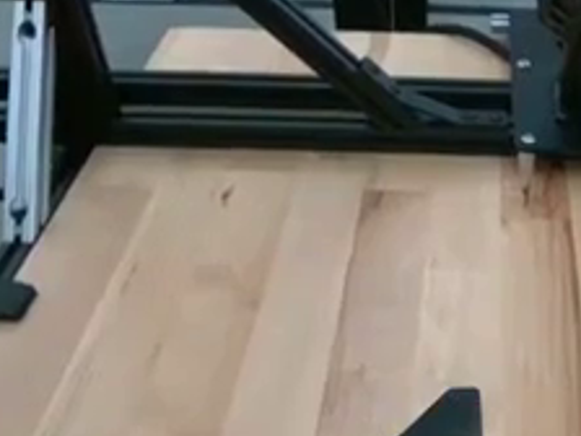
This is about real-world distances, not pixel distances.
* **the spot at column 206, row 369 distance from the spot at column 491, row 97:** 298 mm
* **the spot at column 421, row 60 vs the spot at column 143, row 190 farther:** the spot at column 421, row 60
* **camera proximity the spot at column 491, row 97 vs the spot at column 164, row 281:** the spot at column 164, row 281
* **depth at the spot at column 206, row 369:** 459 mm
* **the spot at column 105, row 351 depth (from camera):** 480 mm
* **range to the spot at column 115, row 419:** 440 mm
